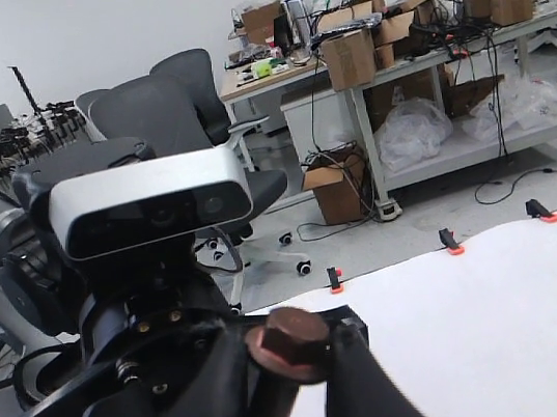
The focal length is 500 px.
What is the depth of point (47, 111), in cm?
399.5
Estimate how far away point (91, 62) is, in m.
3.911
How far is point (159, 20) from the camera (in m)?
3.782
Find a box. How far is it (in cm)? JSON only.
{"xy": [350, 52], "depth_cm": 204.5}
